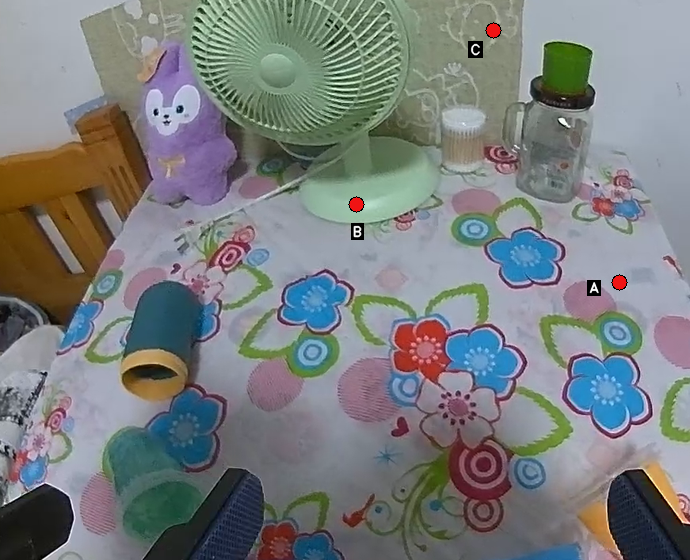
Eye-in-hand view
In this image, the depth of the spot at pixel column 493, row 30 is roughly 541 millimeters.
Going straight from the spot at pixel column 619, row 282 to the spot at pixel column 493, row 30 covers 350 millimeters.
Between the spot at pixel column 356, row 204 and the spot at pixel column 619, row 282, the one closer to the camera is the spot at pixel column 619, row 282.
